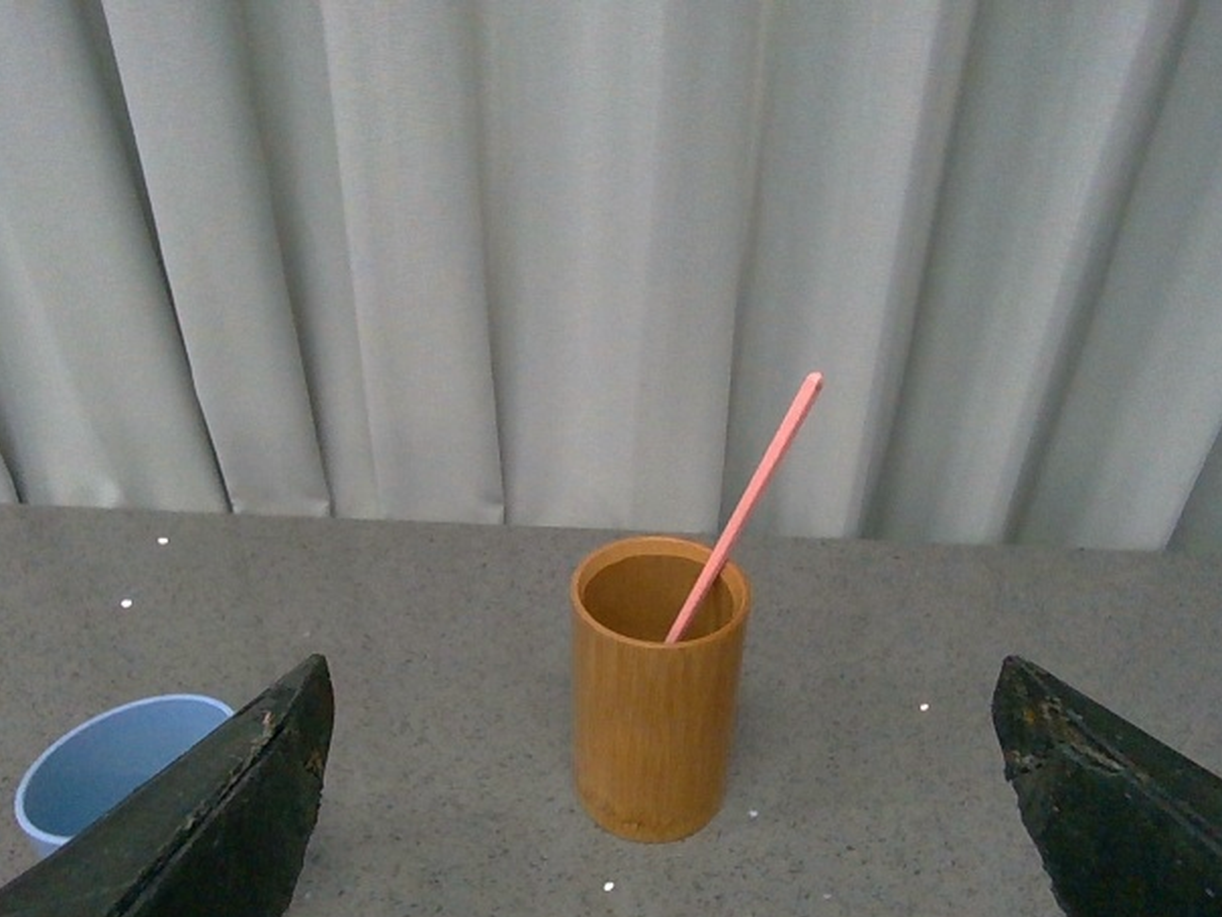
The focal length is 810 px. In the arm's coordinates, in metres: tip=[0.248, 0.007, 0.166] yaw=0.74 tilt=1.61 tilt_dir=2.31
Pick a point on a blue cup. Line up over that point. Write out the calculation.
Blue cup: at (102, 760)
Spot straight below the gripper: below the picture
Error right in the picture ~ -0.202 m
Error up in the picture ~ 0.152 m
Picture right, in the arm's axes = (cos(yaw), sin(yaw)) = (cos(0.74), sin(0.74)) = (0.738, 0.674)
Picture up, in the arm's axes = (-sin(yaw), cos(yaw)) = (-0.674, 0.738)
Move = error right * picture right + error up * picture up = -0.202 * (0.738, 0.674) + 0.152 * (-0.674, 0.738) = (-0.252, -0.024) m
Target = tip + move = (0.248, 0.007) + (-0.252, -0.024) = (-0.004, -0.017) m
Distance to move = sqrt((-0.252)**2 + (-0.024)**2) = 0.253 m
Lined up already (within 0.02 m)? 0.253 >= 0.02, so no
